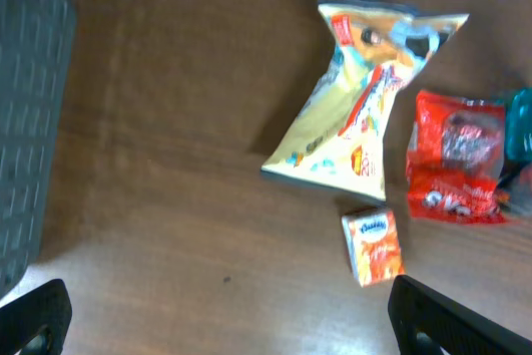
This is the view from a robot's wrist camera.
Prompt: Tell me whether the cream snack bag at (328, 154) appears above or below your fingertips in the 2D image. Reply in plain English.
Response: The cream snack bag at (328, 154) appears above the fingertips in the 2D image.

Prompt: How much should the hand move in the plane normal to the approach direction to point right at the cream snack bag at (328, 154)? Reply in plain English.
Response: Go 9.3cm to the right and 4.5cm down.

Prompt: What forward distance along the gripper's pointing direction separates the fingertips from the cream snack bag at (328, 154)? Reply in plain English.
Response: The cream snack bag at (328, 154): 22.3cm.

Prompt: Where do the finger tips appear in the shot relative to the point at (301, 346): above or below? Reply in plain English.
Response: The finger tips appear above the point at (301, 346) in the shot.

